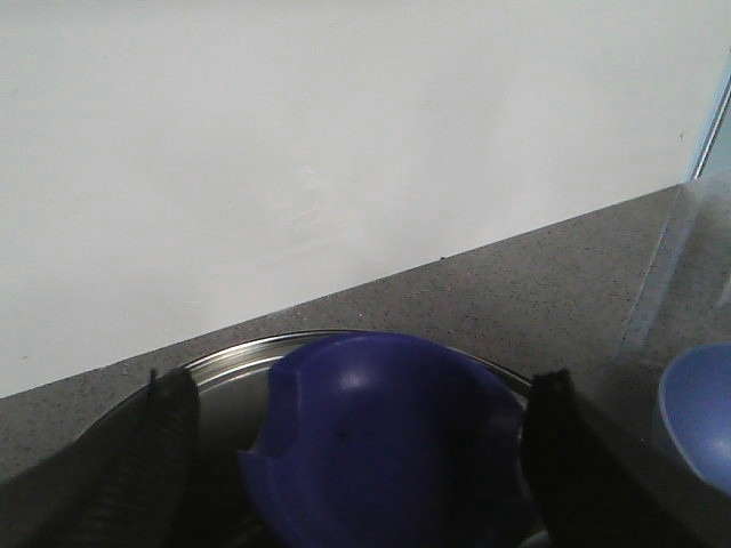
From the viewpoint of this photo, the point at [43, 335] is 356 millimetres away.
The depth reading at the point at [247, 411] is 184 millimetres.
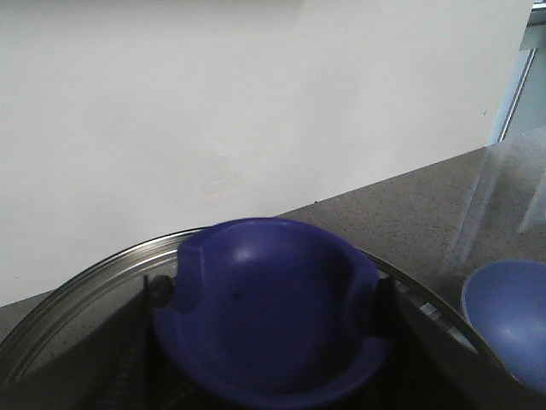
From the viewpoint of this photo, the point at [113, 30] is 320 millimetres away.
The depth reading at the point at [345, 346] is 103 millimetres.
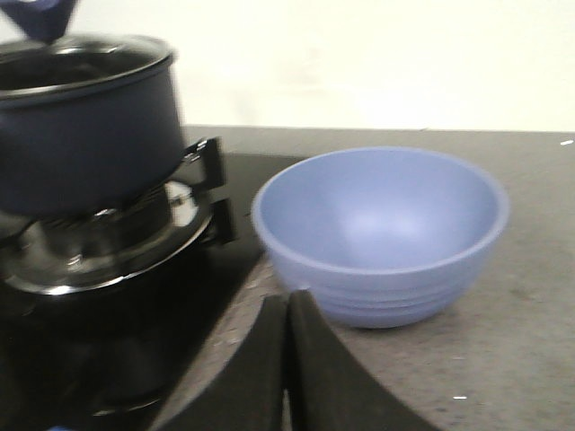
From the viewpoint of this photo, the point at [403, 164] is 320 millimetres away.
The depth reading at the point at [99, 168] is 296 millimetres.
